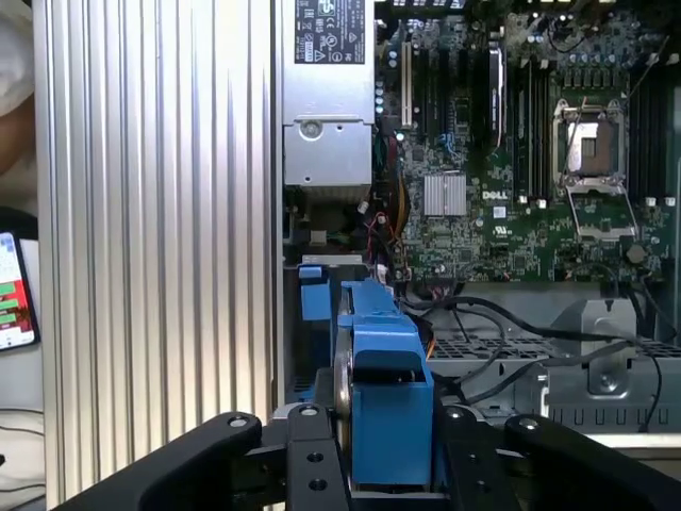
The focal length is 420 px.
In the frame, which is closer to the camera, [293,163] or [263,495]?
[263,495]

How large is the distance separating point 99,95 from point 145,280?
0.211 m

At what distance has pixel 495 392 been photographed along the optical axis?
0.360 meters

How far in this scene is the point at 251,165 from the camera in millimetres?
468

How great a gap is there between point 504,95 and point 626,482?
356 mm

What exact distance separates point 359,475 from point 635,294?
46.0cm

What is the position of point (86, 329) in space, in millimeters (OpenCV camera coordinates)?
(-289, 78, 474)

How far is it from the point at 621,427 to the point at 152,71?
0.589 m

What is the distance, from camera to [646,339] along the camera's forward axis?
444mm

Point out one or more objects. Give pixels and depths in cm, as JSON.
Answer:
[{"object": "disk", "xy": [388, 399], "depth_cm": 11.5}]

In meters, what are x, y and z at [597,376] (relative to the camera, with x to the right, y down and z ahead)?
(0.228, 0.103, 0.371)

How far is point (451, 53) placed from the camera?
0.437 meters

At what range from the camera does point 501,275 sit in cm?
44.1

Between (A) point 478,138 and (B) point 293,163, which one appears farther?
(A) point 478,138

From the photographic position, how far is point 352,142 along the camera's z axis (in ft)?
0.985

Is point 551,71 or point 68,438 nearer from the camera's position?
point 551,71

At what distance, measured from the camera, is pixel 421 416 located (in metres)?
0.114

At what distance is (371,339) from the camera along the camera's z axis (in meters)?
0.122
